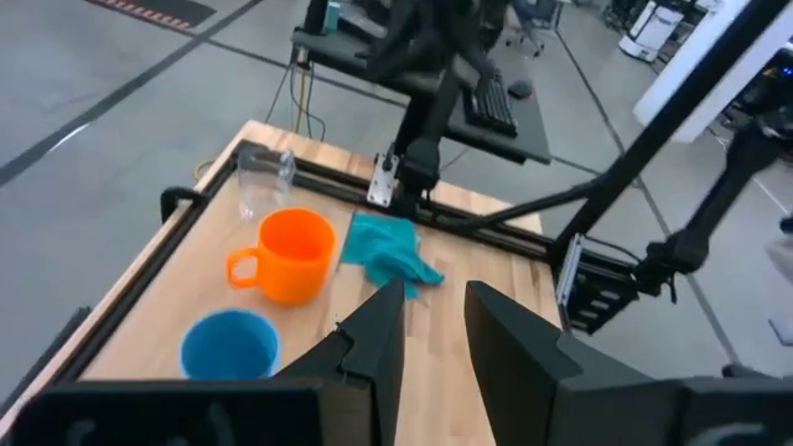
Tell me which way, left or right, the TCP should go for the blue cup at (229,345).
1. right
2. left
2
Tell me whether the blue cup at (229,345) is above or below the gripper axis in the wrist view, and how far.
1. down by 176 mm
2. up by 176 mm
1
Forward gap along the tool axis between gripper tips and the blue cup at (229,345)?
1. 146 mm
2. 318 mm
3. 216 mm
3
